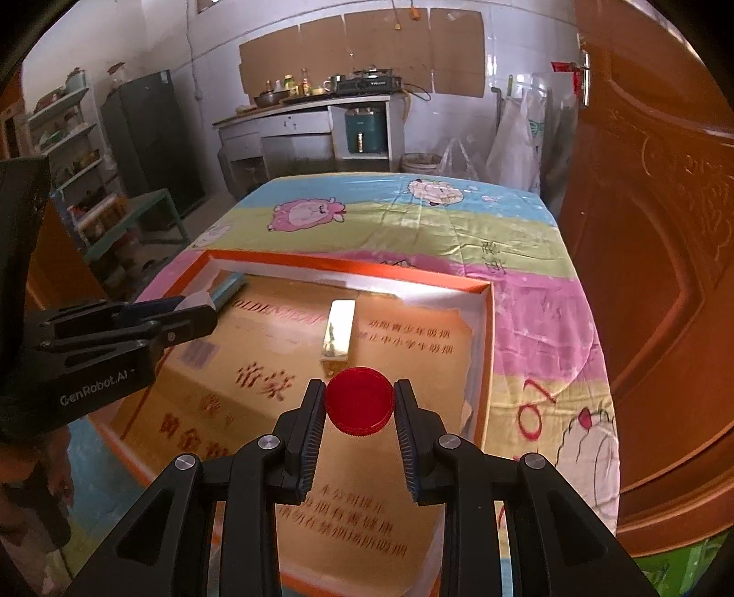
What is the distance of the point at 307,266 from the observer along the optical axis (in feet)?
0.842

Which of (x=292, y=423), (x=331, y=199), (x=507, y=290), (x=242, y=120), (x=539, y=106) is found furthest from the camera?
(x=242, y=120)

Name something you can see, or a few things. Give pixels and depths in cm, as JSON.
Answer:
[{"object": "ridged red cap", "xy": [360, 401], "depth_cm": 11.6}]

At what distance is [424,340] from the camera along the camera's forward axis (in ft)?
0.688

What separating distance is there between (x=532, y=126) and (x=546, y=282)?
108.9cm

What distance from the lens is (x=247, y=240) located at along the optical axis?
13.96 inches

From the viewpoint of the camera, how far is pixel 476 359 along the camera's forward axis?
18.6 centimetres

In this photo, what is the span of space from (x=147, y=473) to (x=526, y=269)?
400mm

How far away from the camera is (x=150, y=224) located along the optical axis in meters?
1.920

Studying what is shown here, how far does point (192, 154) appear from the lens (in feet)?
6.687

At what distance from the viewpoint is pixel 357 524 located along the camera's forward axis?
0.421 ft

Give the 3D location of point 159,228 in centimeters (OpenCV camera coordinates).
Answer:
(-182.6, -77.5, 199.1)

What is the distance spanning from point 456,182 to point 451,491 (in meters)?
0.481

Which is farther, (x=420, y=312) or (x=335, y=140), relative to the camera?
(x=335, y=140)

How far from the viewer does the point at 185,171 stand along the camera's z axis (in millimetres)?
2033

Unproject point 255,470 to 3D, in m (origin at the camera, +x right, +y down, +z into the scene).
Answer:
(-0.029, 0.043, 0.066)

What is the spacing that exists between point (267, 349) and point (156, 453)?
0.430 feet

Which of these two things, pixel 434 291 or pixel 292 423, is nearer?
pixel 292 423
